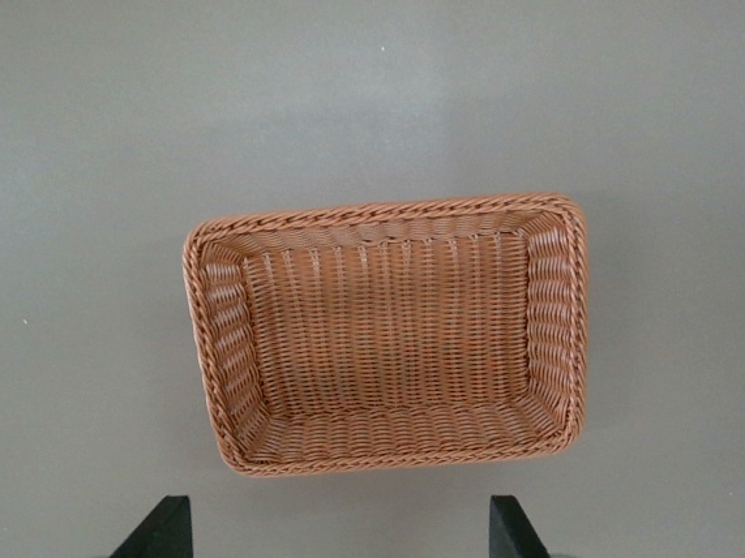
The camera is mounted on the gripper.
Aiming the end effector at the brown basket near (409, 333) requires, in the camera image, a move up.
Relative to the gripper, the brown basket is on the right.
The fingertips would come level with the brown basket after a forward move of 343 mm.
